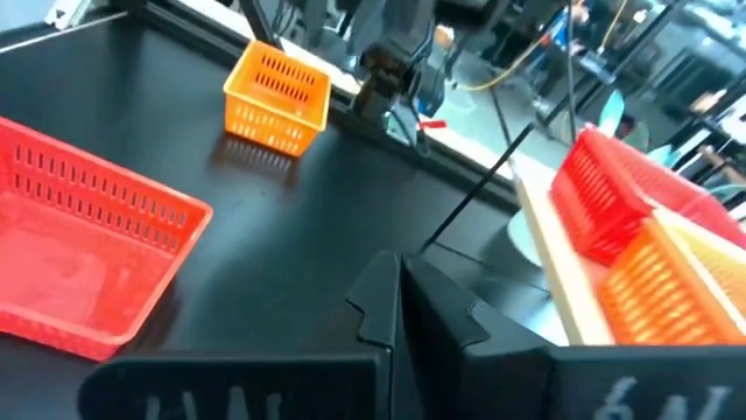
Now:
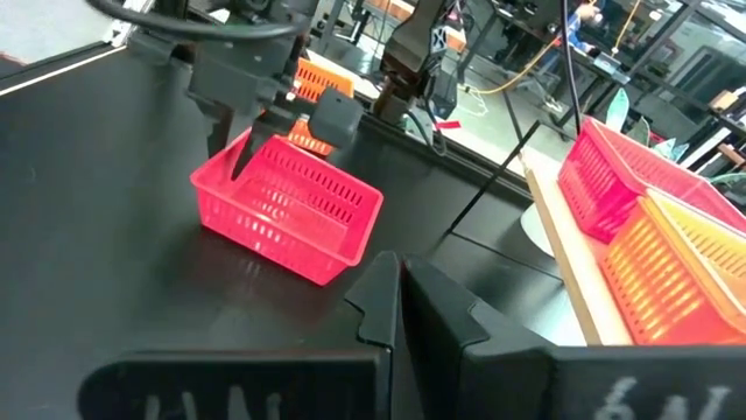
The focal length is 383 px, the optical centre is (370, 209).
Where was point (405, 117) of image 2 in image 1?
[386, 115]
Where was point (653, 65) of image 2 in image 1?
[637, 66]
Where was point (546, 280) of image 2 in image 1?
[532, 293]
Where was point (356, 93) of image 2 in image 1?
[334, 88]
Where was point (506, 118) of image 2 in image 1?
[493, 115]
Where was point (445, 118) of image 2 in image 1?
[431, 115]
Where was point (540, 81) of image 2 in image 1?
[527, 78]
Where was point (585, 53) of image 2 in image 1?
[573, 52]
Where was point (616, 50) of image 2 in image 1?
[601, 50]
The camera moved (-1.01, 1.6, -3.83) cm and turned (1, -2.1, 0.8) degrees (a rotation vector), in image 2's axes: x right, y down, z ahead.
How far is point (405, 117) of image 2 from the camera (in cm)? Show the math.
Same point in image 1: (386, 115)
Lens distortion: small
Without the rotation = (386, 115) rotated by (-1, 2.1, -0.8) degrees = (399, 122)
Shift in x = 399 - 405 = -6 px, too small to triangulate
Depth: about 62.4 cm
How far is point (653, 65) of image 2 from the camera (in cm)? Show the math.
Same point in image 1: (637, 66)
Lens distortion: small
Without the rotation = (637, 66) rotated by (-1, 2.1, -0.8) degrees = (655, 66)
Shift in x = 655 - 653 = 2 px, too small to triangulate
Depth: about 349.4 cm
